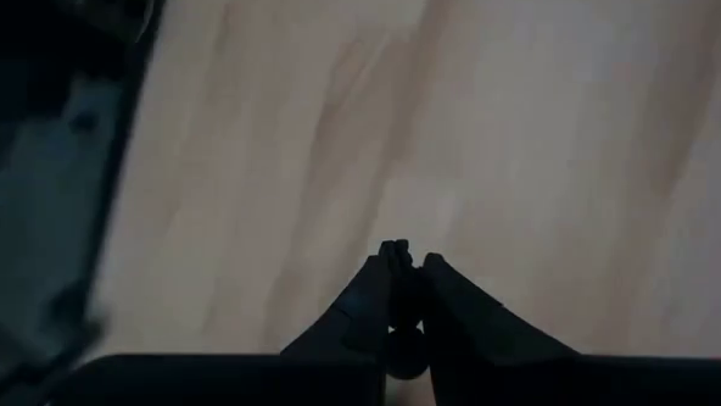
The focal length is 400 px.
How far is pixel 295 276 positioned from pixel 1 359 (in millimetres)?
286

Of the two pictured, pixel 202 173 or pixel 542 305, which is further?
pixel 202 173

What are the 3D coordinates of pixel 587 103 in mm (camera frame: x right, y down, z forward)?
(112, -49, 195)

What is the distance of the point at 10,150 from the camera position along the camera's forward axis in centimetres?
33.6

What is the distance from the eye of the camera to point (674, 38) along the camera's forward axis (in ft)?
0.605

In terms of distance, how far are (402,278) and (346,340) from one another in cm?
4.2

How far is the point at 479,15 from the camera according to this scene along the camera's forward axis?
0.215m

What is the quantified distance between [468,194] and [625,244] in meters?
0.076

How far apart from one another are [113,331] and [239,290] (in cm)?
11.6

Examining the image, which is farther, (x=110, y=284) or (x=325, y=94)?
(x=110, y=284)

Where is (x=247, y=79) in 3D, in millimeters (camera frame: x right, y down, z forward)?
(-74, -81, 262)

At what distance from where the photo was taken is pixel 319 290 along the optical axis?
0.776 ft

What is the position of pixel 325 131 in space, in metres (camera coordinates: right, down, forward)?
(-0.021, -0.044, 0.241)

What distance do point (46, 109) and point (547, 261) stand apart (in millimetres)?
388

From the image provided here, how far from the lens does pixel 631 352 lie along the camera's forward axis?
0.183 m

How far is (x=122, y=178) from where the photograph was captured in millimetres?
294

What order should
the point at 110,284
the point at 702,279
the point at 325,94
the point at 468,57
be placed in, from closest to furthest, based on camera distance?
the point at 702,279, the point at 468,57, the point at 325,94, the point at 110,284

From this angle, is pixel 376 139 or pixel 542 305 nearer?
pixel 542 305

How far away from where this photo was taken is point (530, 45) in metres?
0.205

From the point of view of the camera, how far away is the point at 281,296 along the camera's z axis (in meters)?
0.245

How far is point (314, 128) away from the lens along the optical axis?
0.244m

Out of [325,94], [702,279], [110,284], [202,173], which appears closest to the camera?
[702,279]

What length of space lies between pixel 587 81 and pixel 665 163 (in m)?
0.053
